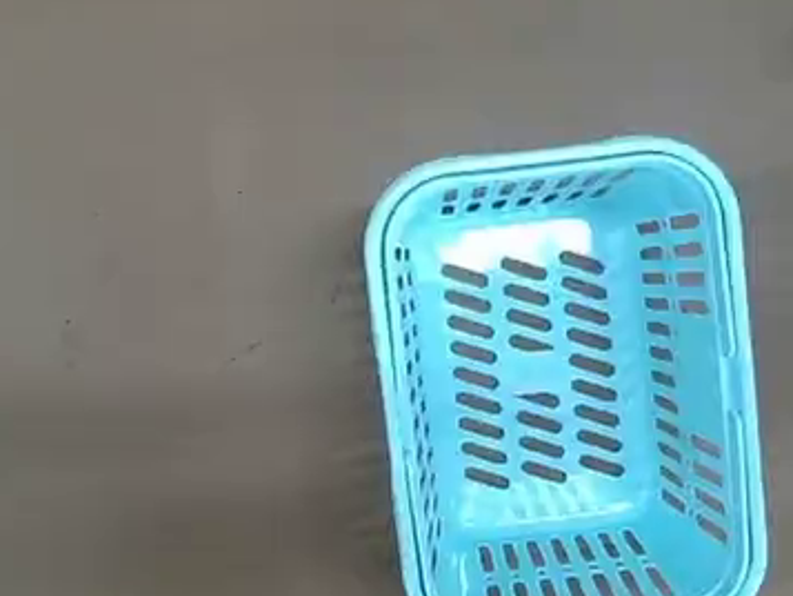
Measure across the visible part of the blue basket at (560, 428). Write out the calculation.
Real size ≈ 19.8 cm
Edges: (385, 420), (753, 378)
Size in the image = √((753 - 385)² + (420 - 378)²) = 370 px
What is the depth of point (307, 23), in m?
0.601
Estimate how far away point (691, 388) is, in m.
0.516
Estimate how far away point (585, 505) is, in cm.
61.7
